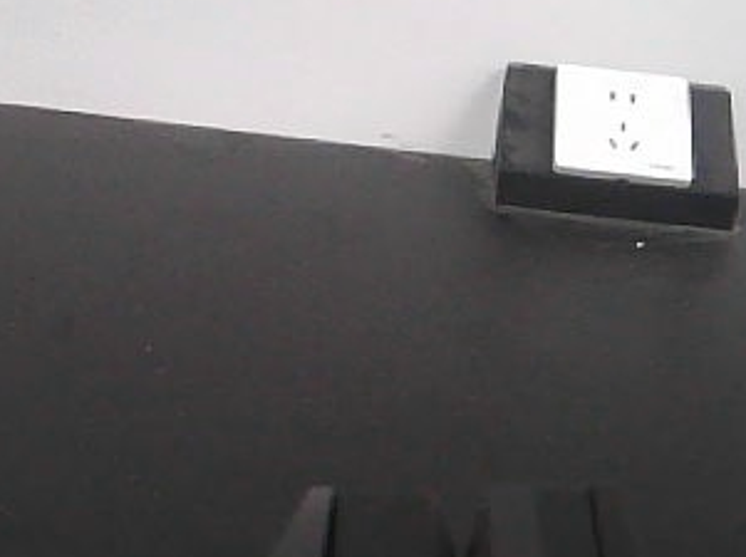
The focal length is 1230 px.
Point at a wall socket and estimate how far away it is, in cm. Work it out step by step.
Location: (620, 125)
Edges: (553, 118), (691, 133)
Apparent size = sqrt((691 - 553)**2 + (133 - 118)**2) = 139 px
Physical size ~ 8.6 cm
Depth = focal length * physical size / apparent size = 1230 * 8.6 / 139 = 76.1 cm
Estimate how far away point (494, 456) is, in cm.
47.0
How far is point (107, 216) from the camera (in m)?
0.642
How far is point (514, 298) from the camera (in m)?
0.613
